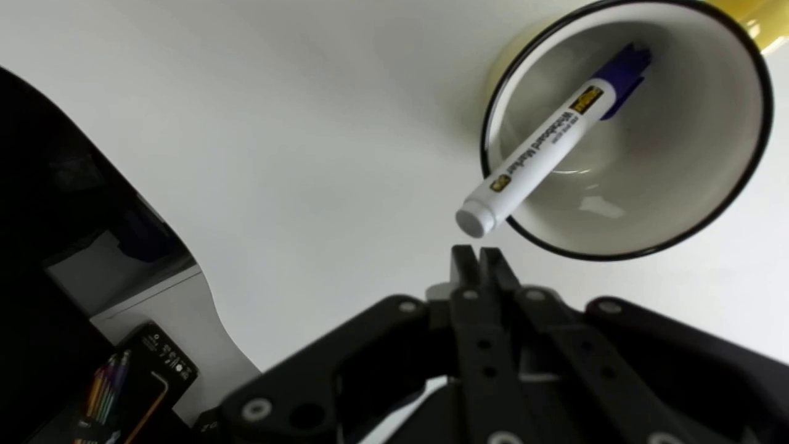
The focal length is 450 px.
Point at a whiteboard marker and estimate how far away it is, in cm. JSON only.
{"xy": [542, 145], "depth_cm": 16.0}
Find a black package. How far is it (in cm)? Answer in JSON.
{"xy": [136, 369], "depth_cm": 53.8}
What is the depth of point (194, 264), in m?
0.540
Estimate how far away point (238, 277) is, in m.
0.314
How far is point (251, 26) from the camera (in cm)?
24.3
